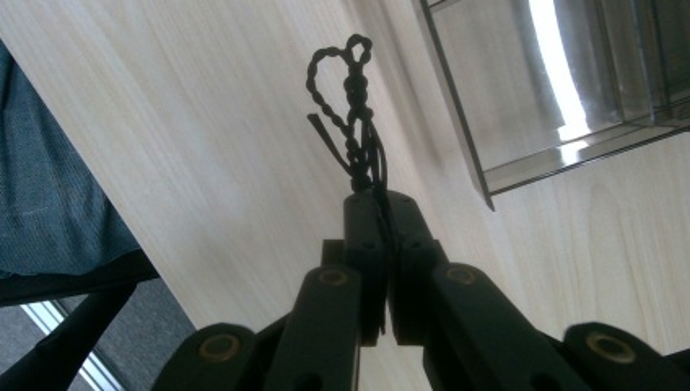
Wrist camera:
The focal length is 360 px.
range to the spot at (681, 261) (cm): 19.7
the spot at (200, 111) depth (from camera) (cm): 18.3
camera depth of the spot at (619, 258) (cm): 19.8
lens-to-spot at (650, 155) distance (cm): 18.3
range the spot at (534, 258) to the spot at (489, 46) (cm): 11.9
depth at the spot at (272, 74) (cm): 17.8
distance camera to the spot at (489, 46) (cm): 17.2
